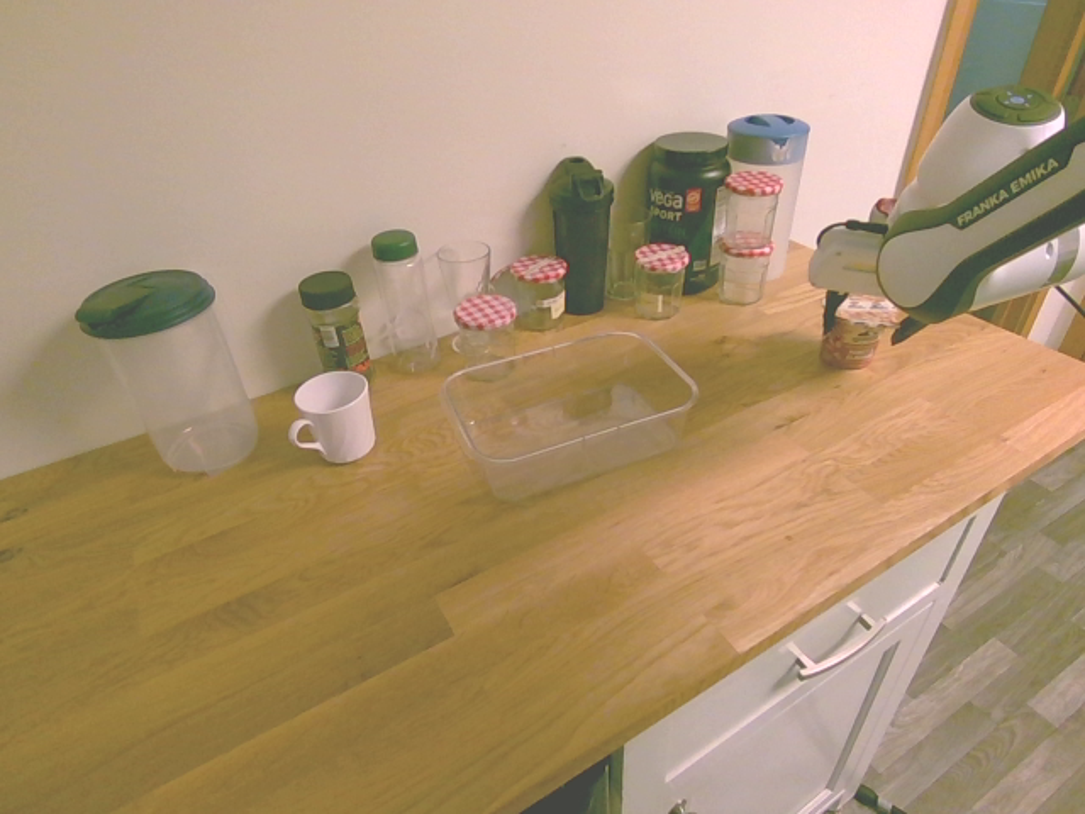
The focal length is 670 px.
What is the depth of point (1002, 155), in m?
0.56
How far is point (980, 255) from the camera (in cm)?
50.3
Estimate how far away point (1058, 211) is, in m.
0.44
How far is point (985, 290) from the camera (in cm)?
55.0
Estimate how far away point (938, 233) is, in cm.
53.2
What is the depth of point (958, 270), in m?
0.53
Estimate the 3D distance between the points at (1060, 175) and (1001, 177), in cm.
4.2
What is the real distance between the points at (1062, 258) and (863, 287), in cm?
22.8
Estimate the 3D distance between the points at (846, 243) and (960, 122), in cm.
16.1
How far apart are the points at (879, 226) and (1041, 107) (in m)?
0.18
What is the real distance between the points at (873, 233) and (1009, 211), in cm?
24.4
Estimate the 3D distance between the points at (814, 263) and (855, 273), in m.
0.04
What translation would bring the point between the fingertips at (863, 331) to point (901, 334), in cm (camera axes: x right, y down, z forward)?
3.6, 0.7, -2.3
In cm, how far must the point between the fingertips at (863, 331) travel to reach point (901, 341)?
4.5
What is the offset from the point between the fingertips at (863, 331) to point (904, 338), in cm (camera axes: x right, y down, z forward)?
4.0, 1.1, -2.3
